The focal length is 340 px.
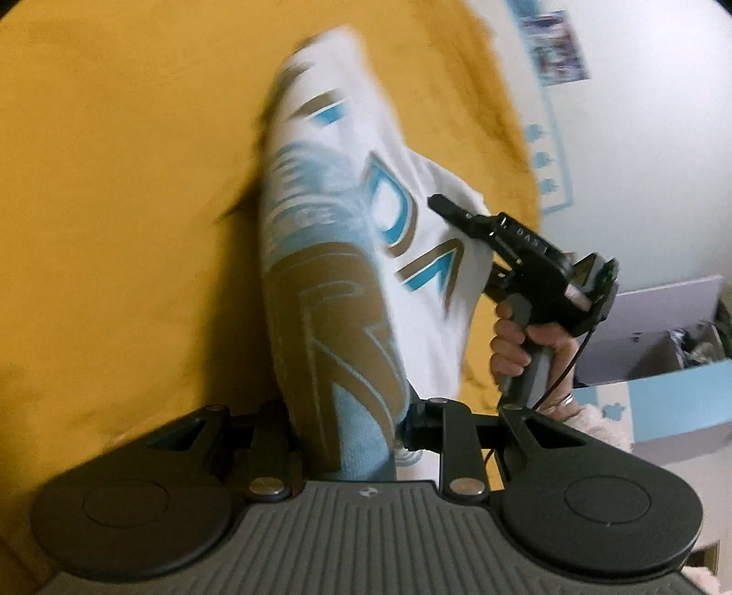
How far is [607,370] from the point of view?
2.03 meters

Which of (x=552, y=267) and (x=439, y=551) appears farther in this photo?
(x=552, y=267)

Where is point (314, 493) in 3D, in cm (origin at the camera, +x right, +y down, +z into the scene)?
(-1.1, 3.9, 6.2)

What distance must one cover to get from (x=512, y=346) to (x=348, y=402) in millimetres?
254

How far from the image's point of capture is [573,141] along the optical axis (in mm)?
1522

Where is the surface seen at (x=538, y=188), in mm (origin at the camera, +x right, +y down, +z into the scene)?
(1020, -693, 1760)

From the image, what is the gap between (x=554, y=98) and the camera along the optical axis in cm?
140.5

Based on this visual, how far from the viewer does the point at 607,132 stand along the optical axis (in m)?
1.41

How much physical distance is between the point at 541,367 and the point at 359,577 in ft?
0.99

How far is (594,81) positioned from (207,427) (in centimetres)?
215.3

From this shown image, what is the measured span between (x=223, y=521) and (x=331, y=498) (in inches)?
0.88

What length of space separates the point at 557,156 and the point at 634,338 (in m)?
1.31

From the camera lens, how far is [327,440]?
0.09 m

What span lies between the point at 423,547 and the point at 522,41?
2.03 meters

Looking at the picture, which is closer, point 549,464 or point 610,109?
point 549,464

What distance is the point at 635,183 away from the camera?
1503 millimetres

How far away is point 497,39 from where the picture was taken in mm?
1271

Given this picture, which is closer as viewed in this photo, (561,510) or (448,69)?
(561,510)

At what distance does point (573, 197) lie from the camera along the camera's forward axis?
68.27 inches

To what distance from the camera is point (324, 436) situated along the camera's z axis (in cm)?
9.5

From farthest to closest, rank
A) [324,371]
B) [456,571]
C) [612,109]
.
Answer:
[612,109] → [324,371] → [456,571]

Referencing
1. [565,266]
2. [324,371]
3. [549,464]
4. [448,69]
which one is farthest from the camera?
[448,69]

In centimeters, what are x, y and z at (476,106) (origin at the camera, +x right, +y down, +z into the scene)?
(46.6, -84.5, 122.2)
